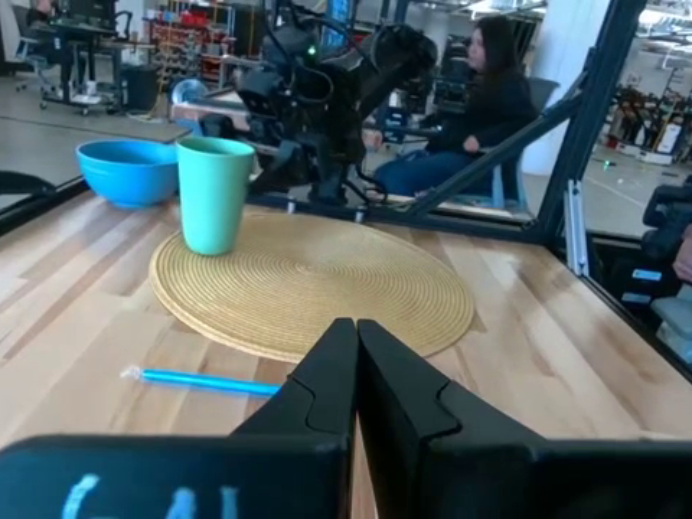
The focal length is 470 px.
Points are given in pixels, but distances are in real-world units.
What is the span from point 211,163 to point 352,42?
0.967 feet

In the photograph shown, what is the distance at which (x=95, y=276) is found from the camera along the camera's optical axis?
468 millimetres

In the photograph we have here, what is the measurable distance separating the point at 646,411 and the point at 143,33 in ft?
16.302

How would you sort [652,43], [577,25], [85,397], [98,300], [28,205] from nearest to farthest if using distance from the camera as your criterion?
[85,397], [98,300], [28,205], [577,25], [652,43]

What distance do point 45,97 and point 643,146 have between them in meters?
5.520

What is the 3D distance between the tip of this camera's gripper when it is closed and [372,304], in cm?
39.8

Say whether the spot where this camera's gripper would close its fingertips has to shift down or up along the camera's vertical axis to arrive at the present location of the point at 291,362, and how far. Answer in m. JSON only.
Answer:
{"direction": "down", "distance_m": 0.067}

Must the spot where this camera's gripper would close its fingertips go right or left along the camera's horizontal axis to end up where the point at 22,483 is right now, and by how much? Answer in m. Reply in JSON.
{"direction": "left", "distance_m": 0.028}

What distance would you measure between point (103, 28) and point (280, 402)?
5.274m

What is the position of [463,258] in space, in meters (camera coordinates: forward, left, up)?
(0.685, -0.168, 0.001)

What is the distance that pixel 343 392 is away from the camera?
0.069 meters

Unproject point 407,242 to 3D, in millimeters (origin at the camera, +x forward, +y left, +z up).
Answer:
(705, -90, 25)

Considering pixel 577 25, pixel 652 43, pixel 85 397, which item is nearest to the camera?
pixel 85 397

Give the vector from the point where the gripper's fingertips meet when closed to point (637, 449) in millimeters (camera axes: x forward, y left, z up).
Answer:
(-73, -18, 6)

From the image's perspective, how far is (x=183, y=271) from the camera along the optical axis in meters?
0.505

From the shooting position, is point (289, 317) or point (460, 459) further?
point (289, 317)

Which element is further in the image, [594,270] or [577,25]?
[577,25]

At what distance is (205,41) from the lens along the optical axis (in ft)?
14.013

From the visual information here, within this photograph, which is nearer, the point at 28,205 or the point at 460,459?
the point at 460,459

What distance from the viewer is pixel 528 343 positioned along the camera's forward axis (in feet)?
1.590

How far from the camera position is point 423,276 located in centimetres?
59.7

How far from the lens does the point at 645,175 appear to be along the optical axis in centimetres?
380.0

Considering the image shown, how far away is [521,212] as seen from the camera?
2.724ft

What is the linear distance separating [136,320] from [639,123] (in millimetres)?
4625

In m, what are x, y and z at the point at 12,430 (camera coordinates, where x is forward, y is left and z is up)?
(0.278, 0.210, -0.107)

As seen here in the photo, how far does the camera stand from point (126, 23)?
4.261 metres

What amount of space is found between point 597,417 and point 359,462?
0.214m
